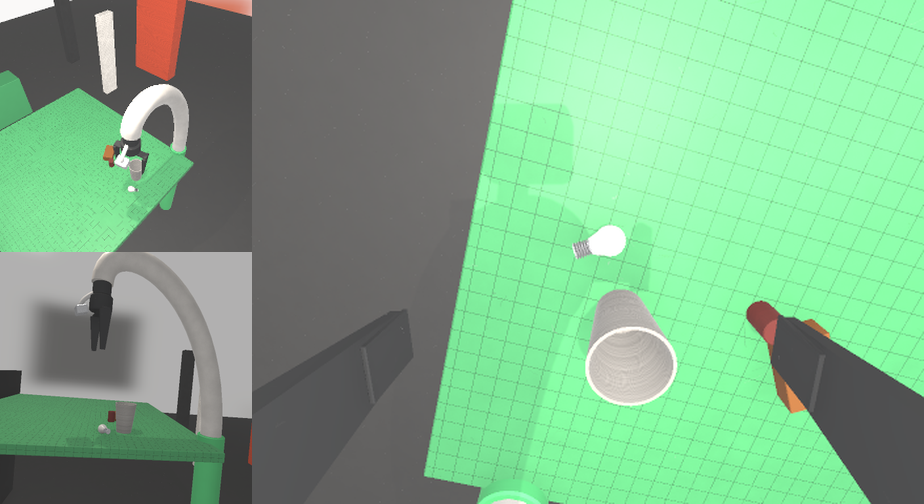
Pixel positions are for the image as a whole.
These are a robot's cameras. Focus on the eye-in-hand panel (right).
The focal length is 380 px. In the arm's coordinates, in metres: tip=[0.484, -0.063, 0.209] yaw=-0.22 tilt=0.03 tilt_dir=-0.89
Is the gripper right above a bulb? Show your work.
Bulb: at (602, 243)
Going straight down, the gripper lands at: (586, 192)
Error right in the picture ≈ 0.015 m
Error up in the picture ≈ -0.043 m
Picture right, in the arm's axes = (cos(yaw), sin(yaw)) = (cos(-0.22), sin(-0.22)) = (0.976, -0.218)
Picture up, in the arm's axes = (-sin(yaw), cos(yaw)) = (0.218, 0.976)
Move = error right × picture right + error up × picture up = 0.015 × (0.976, -0.218) + (-0.043) × (0.218, 0.976) = (0.005, -0.045) m
Goal = tip + move = (0.484, -0.063) + (0.005, -0.045) = (0.489, -0.108) m
Length of the move = √(0.005² + (-0.045)²) = 0.045 m
Lined up (within 0.02 m)? 0.045 ≥ 0.02, so no
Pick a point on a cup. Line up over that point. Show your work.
Cup: at (627, 353)
Going straight down, the gripper lands at: (586, 192)
Error right in the picture ≈ 0.043 m
Error up in the picture ≈ -0.153 m
Picture right, in the arm's axes = (cos(yaw), sin(yaw)) = (cos(-0.22), sin(-0.22)) = (0.976, -0.218)
Picture up, in the arm's axes = (-sin(yaw), cos(yaw)) = (0.218, 0.976)
Move = error right × picture right + error up × picture up = 0.043 × (0.976, -0.218) + (-0.153) × (0.218, 0.976) = (0.009, -0.159) m
Goal = tip + move = (0.484, -0.063) + (0.009, -0.159) = (0.493, -0.222) m
Length of the move = √(0.009² + (-0.159)²) = 0.159 m
Lined up before moving (within 0.02 m)? 0.159 ≥ 0.02, so no
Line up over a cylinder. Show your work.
Cylinder: at (763, 319)
Going straight down, the gripper lands at: (586, 192)
Error right in the picture ≈ 0.175 m
Error up in the picture ≈ -0.118 m
Picture right, in the arm's axes = (cos(yaw), sin(yaw)) = (cos(-0.22), sin(-0.22)) = (0.976, -0.218)
Picture up, in the arm's axes = (-sin(yaw), cos(yaw)) = (0.218, 0.976)
Move = error right × picture right + error up × picture up = 0.175 × (0.976, -0.218) + (-0.118) × (0.218, 0.976) = (0.145, -0.153) m
Goal = tip + move = (0.484, -0.063) + (0.145, -0.153) = (0.629, -0.216) m
Length of the move = √(0.145² + (-0.153)²) = 0.211 m
Lined up before moving (within 0.02 m)? 0.211 ≥ 0.02, so no
